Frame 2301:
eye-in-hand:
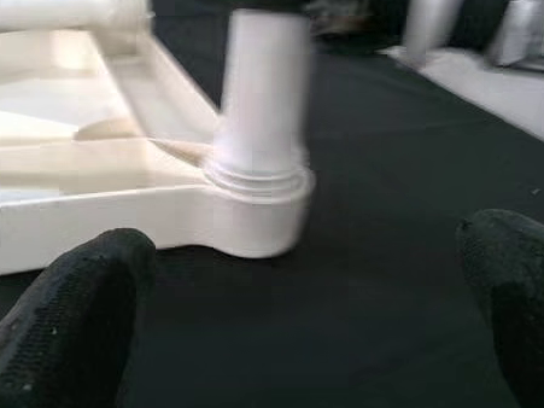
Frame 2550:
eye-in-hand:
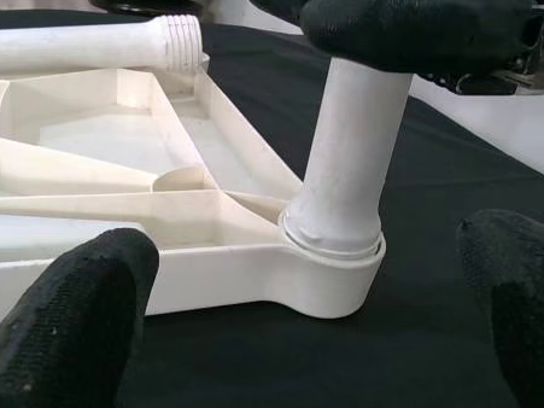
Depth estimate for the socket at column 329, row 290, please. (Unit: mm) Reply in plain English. That's 224 mm.
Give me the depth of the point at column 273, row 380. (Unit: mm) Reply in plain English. About 195 mm from the camera.
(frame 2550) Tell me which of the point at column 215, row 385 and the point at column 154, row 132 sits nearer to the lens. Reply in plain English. Closer: the point at column 215, row 385
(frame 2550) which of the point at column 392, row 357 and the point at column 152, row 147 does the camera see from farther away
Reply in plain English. The point at column 152, row 147 is further.
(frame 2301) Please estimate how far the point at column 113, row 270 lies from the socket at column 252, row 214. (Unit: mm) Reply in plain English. Best guess: 156 mm.
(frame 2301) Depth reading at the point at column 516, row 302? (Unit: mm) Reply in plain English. I'd estimate 77 mm.
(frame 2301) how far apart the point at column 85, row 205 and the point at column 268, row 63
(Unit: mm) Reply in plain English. Around 99 mm, point to point.
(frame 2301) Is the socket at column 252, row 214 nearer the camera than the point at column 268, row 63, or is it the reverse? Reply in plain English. The point at column 268, row 63 is nearer.
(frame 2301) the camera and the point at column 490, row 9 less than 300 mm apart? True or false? True
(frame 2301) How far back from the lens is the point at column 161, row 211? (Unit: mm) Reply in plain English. Looks like 226 mm.
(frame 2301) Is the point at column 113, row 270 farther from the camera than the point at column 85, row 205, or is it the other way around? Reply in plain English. That would be the point at column 85, row 205.
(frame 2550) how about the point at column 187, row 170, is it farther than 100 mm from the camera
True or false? True
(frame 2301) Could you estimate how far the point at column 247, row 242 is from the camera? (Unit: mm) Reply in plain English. 241 mm.
